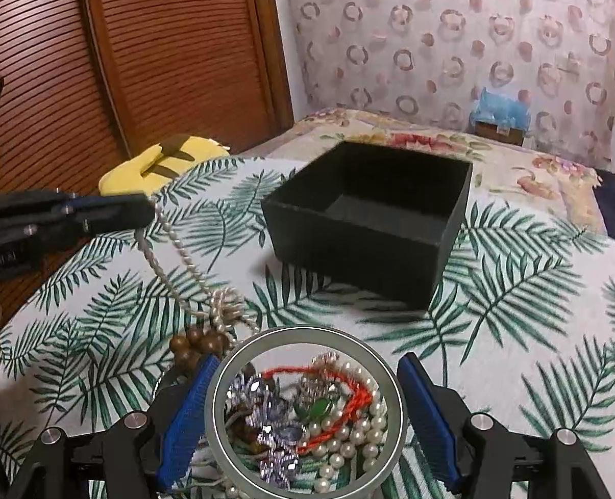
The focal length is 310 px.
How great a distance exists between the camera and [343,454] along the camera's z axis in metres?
0.129

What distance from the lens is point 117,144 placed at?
2.643ft

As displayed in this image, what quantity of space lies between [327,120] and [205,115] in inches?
21.80

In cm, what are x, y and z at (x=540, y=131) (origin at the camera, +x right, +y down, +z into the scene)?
(143.8, -78.1, 146.0)

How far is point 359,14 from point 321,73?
0.550 metres

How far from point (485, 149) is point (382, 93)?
1105 mm

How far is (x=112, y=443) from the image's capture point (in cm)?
5.6

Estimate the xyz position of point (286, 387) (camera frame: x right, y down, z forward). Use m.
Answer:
(-0.012, 0.079, 0.167)

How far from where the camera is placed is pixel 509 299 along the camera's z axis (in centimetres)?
18.9

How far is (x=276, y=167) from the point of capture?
1.317 feet

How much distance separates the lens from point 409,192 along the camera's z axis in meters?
0.279

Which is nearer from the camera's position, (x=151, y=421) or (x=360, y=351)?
(x=151, y=421)

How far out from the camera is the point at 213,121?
3.549ft

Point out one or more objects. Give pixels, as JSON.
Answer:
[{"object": "bangle", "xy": [304, 417]}, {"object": "pearl necklace", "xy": [180, 253]}]

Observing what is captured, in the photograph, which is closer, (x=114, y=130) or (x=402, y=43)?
(x=114, y=130)

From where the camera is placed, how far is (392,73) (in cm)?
179.9

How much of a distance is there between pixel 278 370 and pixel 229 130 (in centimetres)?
118.7

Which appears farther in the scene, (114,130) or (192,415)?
(114,130)
